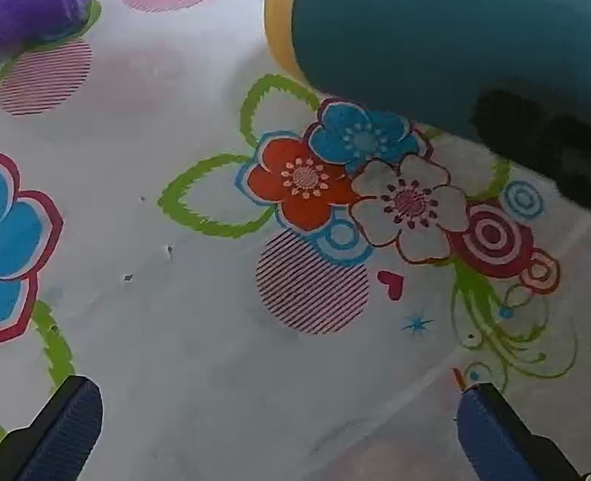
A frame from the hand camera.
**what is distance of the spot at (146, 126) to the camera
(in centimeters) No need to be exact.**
18

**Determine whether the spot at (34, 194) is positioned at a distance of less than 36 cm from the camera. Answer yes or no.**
Yes.

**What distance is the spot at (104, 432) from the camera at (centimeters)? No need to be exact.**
13

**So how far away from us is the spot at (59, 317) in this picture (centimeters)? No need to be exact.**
15

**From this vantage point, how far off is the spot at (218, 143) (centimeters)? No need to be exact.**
18

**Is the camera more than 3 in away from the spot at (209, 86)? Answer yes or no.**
Yes.

